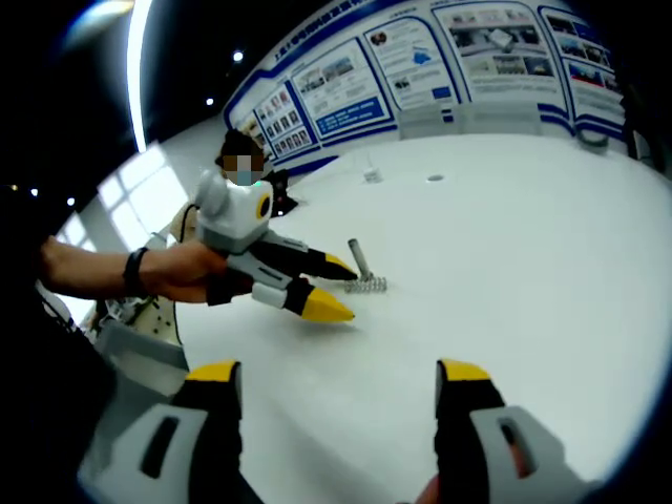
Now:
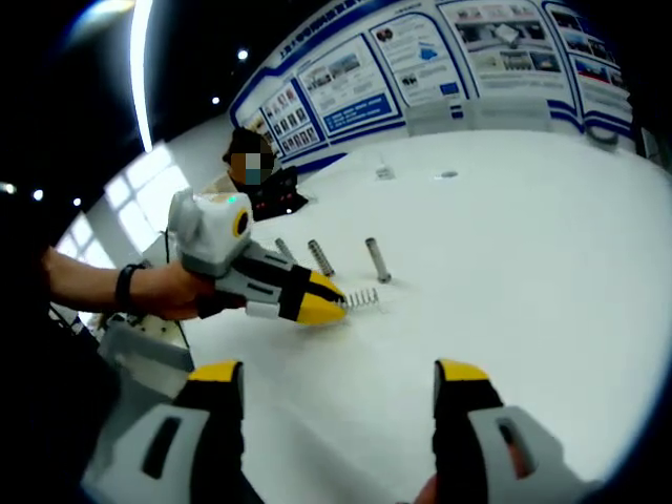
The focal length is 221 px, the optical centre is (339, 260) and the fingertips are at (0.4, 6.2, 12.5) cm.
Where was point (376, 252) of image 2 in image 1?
[358, 253]
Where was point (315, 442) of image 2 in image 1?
[313, 442]
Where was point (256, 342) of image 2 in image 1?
[254, 340]
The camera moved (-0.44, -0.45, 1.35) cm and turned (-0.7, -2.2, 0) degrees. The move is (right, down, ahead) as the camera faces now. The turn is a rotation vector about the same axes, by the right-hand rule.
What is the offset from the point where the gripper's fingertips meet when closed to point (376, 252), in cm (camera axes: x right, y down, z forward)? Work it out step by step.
Same point in image 1: (358, 253)
Lens distortion: small
Without the rotation = (358, 253) rotated by (0.7, 2.2, 0) degrees = (367, 250)
Disparity in x = 367 - 376 = -9 px, too small to triangulate
Depth ≈ 23.5 cm
Right of the camera = (x - centre x) * depth / focal length = (376 - 339) * 23.5 / 221 = 3.9 cm
Down from the camera = (y - centre y) * depth / focal length = (252 - 260) * 23.5 / 221 = -0.9 cm
From the fingertips = (right, down, depth) - fingertips = (3.9, -0.9, 23.5) - (0.4, 6.2, 12.5) = (3.5, -7.1, 11.0) cm
Between the fingers? no
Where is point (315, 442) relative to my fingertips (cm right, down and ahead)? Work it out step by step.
Same point in image 1: (313, 442)
Lens distortion: too large to triangulate
Depth ≈ 13.4 cm
Right of the camera ≈ -2.0 cm
Down from the camera ≈ 14.9 cm
From the fingertips = (right, down, depth) - fingertips = (-2.0, 14.9, 13.4) - (0.4, 6.2, 12.5) = (-2.4, 8.7, 0.9) cm
Between the fingers? no
